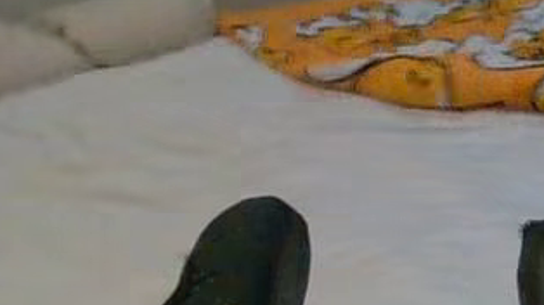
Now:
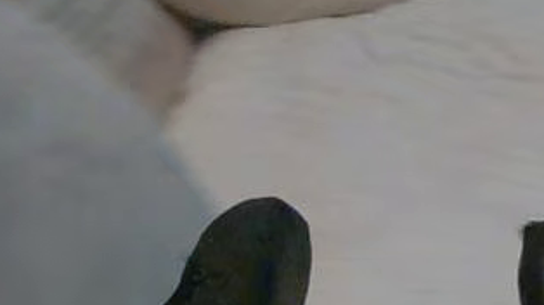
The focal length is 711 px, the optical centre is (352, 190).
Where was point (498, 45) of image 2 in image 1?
[71, 133]
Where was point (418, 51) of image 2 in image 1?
out of view
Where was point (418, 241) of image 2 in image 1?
out of view
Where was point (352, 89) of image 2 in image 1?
out of view
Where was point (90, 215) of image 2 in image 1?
out of view
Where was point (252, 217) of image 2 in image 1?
on the gripper
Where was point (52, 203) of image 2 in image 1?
out of view
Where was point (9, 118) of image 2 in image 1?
out of view
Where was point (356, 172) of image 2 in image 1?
out of view
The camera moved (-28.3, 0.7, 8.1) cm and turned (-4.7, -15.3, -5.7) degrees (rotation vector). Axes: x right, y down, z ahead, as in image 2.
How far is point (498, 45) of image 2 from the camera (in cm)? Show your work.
In image 1: (71, 133)
Lens distortion: small
Without the rotation = (71, 133) rotated by (4.7, 15.3, 5.7) degrees = (281, 62)
Parallax in x = 281 - 498 = -217 px
Pixels from centre = 281 - 352 = -71 px
Depth = (focal length × move right - pixels from centre × move ahead) / parallax = (711 × (-28.3) - (-71) × 8.1) / (-217) = (-20121.3 - (-575.1)) / (-217) = -19546.2 / (-217) = 90.1 cm
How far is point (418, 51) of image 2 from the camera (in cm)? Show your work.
In image 1: out of view, so can't triangulate
Estimated depth ≈ 92.4 cm
